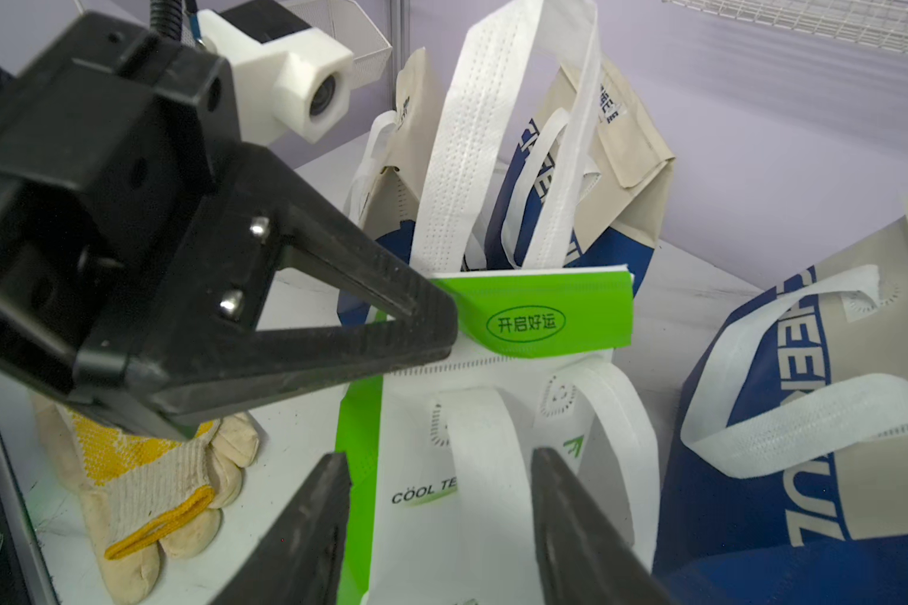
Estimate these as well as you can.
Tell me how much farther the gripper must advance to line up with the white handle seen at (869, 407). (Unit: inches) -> 2.9 inches
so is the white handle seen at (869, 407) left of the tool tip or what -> no
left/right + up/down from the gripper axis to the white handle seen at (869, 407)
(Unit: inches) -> right by 8.0 inches; down by 2.3 inches
